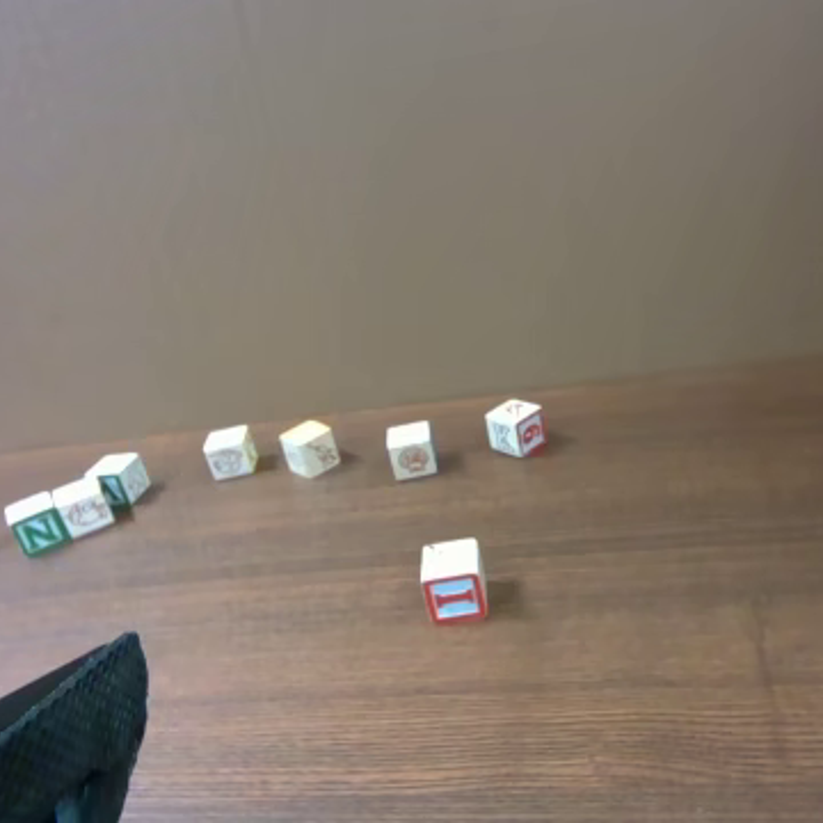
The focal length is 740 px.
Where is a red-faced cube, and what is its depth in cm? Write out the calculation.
Position in the image: (515, 421)
Endpoints: (512, 400), (520, 455)
Apparent span = √((520 - 512)² + (455 - 400)²) = 56 px
True span ≈ 3.9 cm
Distance from the camera = focal length × true span / apparent span = 740 × 3.9 / 56 = 51.5 cm
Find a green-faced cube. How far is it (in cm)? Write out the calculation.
Position in the image: (37, 524)
Endpoints: (23, 498), (49, 549)
Apparent span = √((49 - 23)² + (549 - 498)²) = 57 px
True span ≈ 4.1 cm
Distance from the camera = focal length × true span / apparent span = 740 × 4.1 / 57 = 53.2 cm
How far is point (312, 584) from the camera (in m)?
0.432
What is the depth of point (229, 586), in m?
0.443
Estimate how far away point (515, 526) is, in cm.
45.2
